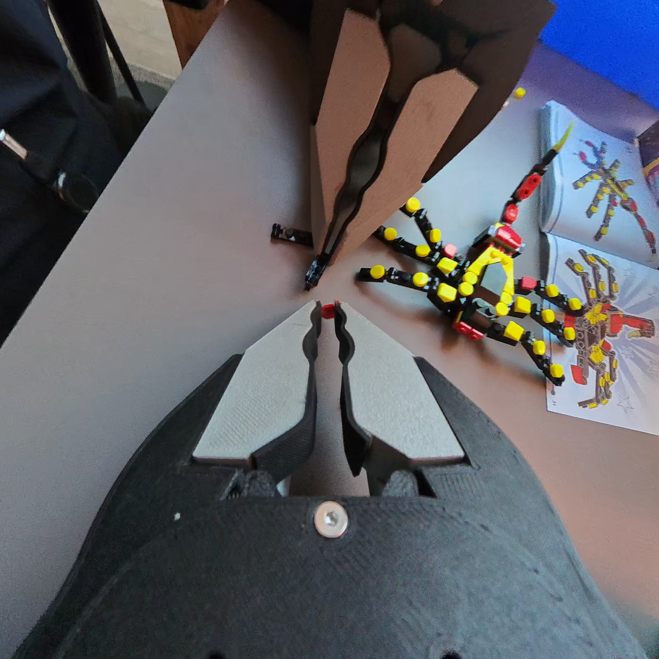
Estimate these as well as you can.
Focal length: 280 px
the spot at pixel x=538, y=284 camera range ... 17.7 cm
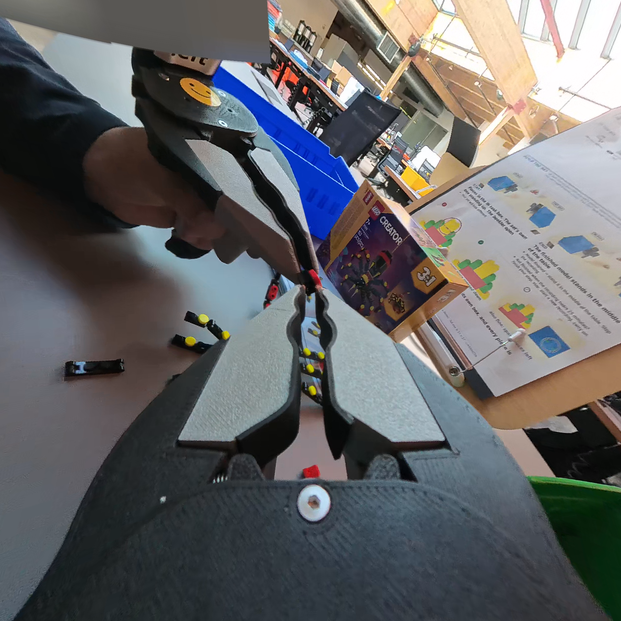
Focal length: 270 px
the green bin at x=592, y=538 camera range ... 32.4 cm
